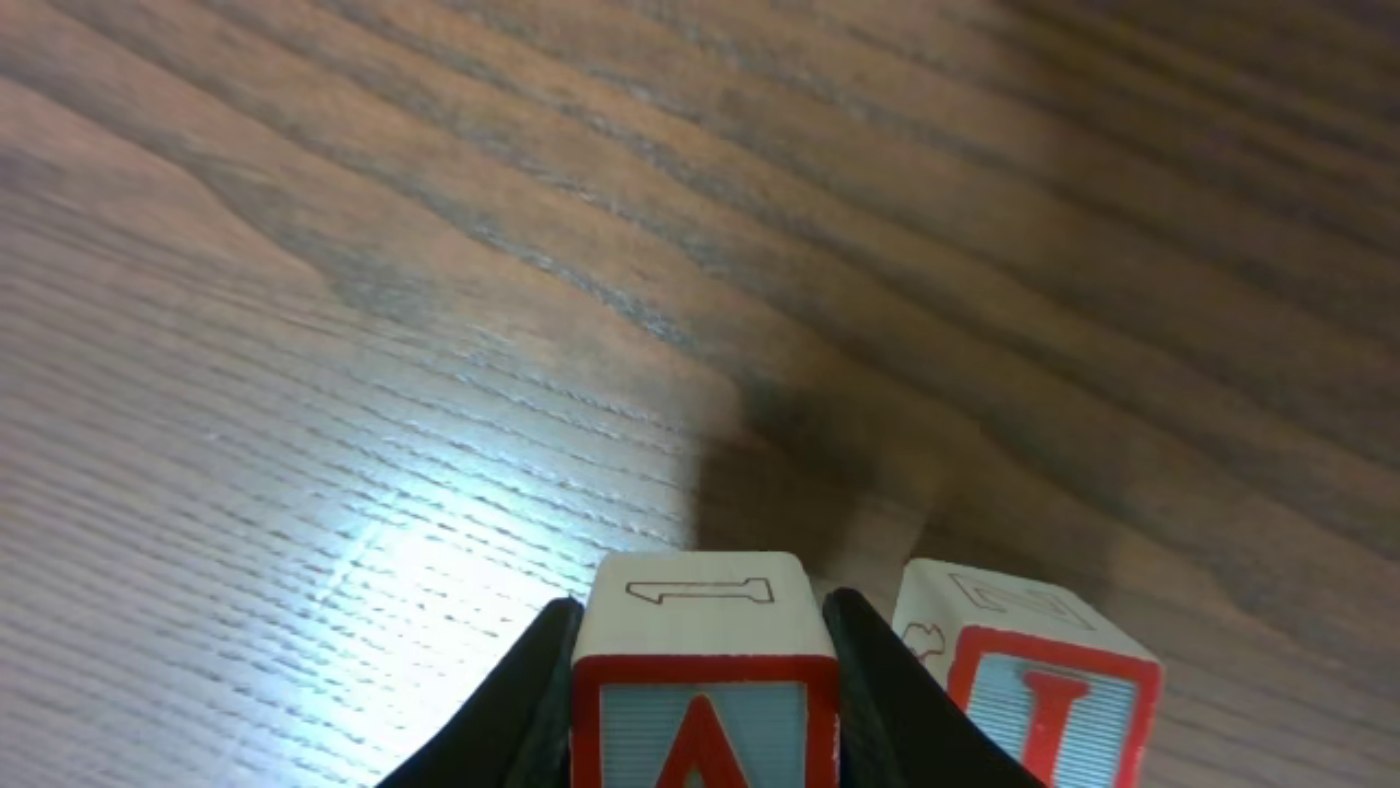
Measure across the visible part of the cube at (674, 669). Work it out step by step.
Real span ≈ 2.8 cm
Edges: (574, 669), (836, 669)
Span in the image = 836 - 574 = 262 px
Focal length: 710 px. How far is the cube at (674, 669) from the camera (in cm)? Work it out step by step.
Distance from the camera = focal length * real span / span in the image = 710 * 2.8 / 262 = 7.6 cm
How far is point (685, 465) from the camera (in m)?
0.13
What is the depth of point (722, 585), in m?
0.09
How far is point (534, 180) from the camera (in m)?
0.13
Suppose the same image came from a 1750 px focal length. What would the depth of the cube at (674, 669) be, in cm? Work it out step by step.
Distance from the camera = focal length * real span / span in the image = 1750 * 2.8 / 262 = 18.7 cm
